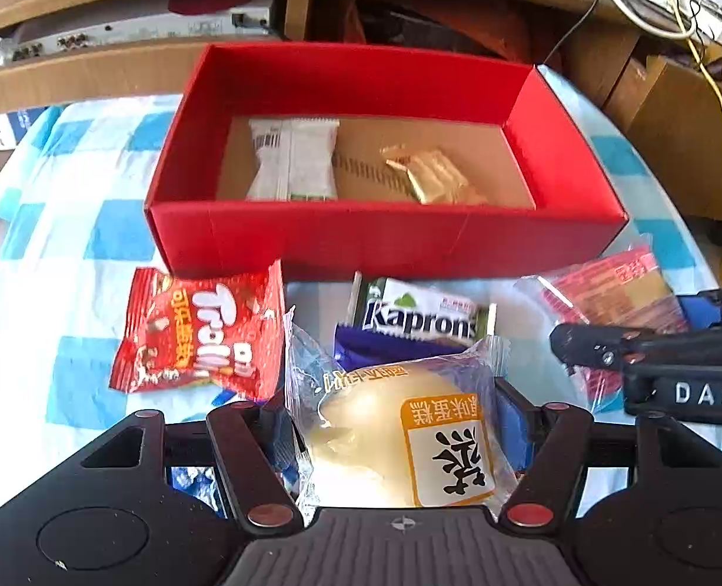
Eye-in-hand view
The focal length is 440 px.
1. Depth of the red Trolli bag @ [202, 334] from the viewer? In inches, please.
Approx. 9.0 in
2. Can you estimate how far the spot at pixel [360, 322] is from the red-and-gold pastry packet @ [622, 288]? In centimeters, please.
Approx. 14.1 cm
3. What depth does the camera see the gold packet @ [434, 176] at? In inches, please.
Approx. 12.5 in
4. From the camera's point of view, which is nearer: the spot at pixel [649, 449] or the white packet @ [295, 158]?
The spot at pixel [649, 449]
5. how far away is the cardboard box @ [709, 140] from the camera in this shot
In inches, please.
Approx. 17.4 in
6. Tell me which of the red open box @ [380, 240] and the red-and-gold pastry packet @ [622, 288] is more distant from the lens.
The red open box
